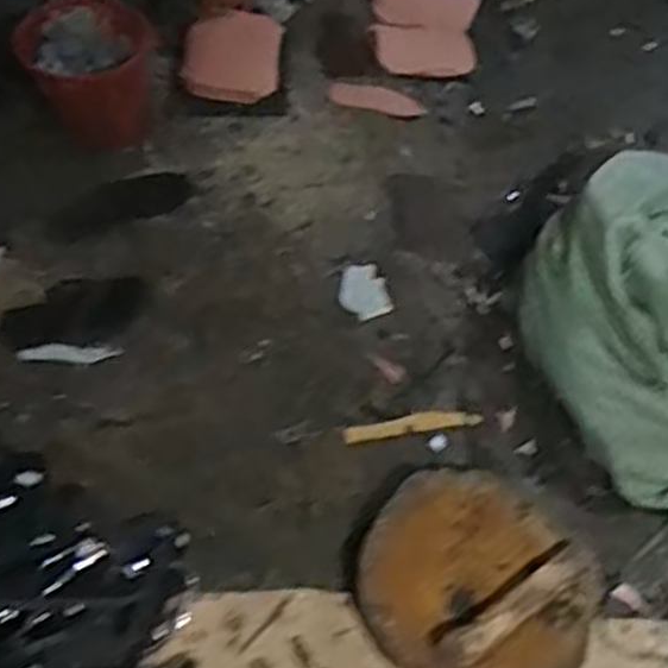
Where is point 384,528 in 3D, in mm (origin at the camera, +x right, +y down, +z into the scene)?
(78, 294, 1399)

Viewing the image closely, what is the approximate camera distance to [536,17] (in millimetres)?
2352

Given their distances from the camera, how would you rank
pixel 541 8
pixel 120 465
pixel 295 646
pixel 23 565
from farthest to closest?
1. pixel 541 8
2. pixel 120 465
3. pixel 295 646
4. pixel 23 565

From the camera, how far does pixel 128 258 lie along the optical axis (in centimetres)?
175.3

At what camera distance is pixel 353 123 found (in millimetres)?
2032

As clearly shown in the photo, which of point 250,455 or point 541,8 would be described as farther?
point 541,8

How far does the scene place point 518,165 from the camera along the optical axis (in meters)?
2.018

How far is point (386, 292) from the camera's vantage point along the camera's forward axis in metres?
1.748

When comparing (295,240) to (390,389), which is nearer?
(390,389)

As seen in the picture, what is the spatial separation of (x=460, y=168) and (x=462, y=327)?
440 mm

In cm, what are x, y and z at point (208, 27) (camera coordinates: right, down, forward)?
(-29.9, -72.8, 212.5)

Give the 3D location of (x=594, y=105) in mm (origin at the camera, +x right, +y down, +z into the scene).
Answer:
(649, -569, 2182)

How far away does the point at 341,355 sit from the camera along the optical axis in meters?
1.651

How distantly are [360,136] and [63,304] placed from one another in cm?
74.4

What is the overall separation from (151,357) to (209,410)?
15.5cm

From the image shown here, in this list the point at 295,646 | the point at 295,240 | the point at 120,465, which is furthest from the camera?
the point at 295,240

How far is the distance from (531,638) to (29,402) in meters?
0.896

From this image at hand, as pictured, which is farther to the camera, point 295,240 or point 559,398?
point 295,240

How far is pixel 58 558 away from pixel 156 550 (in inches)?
8.10

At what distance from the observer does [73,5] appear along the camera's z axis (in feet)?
6.049

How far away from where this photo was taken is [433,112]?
6.889 ft

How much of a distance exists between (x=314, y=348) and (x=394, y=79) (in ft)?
2.718

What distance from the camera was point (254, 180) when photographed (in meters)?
1.872
